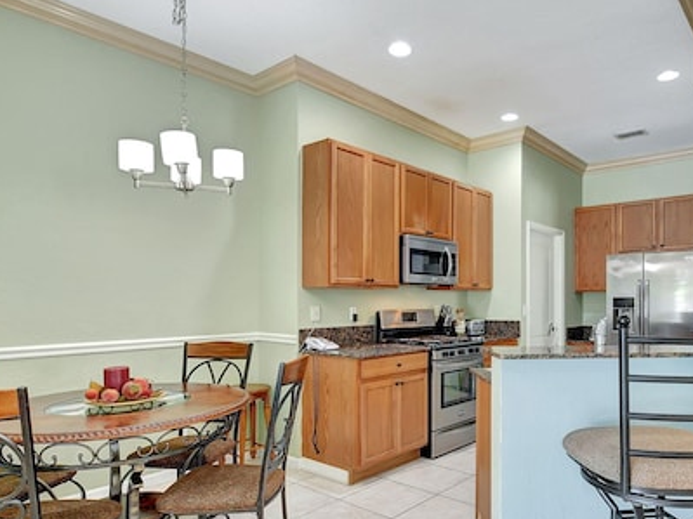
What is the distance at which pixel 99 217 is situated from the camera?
11.4ft

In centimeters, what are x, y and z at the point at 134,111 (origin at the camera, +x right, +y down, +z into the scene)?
(-137, -97, 366)

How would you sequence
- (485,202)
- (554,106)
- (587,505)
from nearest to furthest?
(587,505), (554,106), (485,202)

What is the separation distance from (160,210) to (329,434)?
6.41ft

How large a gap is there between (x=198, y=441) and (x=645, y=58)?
374 centimetres

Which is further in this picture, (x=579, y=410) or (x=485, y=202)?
(x=485, y=202)

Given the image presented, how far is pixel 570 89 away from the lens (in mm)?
4030

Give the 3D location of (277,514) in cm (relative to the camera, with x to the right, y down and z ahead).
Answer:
(-40, 153, 302)

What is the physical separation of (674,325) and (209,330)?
14.7ft

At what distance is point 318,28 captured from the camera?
3.43 metres

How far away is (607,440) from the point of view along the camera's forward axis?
1.52 meters

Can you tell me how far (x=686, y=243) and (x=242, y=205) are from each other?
15.0ft

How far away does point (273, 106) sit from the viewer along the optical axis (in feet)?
13.7

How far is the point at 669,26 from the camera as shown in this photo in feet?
9.86

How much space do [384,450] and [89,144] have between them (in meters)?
2.78

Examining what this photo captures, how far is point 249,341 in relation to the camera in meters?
4.11

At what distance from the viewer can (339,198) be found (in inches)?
151

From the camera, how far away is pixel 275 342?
4004 mm

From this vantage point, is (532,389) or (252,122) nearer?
(532,389)

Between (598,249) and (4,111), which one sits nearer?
(4,111)

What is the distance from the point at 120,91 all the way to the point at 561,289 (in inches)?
185

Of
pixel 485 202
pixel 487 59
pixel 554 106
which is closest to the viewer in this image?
pixel 487 59

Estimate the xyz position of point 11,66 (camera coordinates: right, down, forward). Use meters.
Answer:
(-1.85, -1.07, 3.24)
